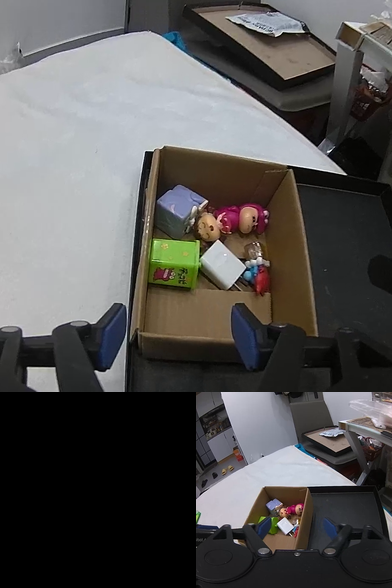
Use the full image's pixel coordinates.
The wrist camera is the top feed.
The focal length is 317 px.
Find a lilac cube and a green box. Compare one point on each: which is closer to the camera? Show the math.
Lilac cube: pixel (180, 209), depth ≈ 33.7 cm
Green box: pixel (174, 264), depth ≈ 30.4 cm
Comparison: 30.4 < 33.7
Answer: green box
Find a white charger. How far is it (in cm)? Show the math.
Location: (222, 266)
Edge pixels: (205, 251), (236, 281)
Size in the image = √((236 − 205)² + (281 − 251)²) = 43 px
Actual size ≈ 4.6 cm
Distance = focal length × actual size / size in the image = 317 × 4.6 / 43 = 33.9 cm
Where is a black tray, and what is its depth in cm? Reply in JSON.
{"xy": [349, 228], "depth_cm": 42.3}
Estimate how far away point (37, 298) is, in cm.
31.7
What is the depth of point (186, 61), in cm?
60.7
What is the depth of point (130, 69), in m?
0.575
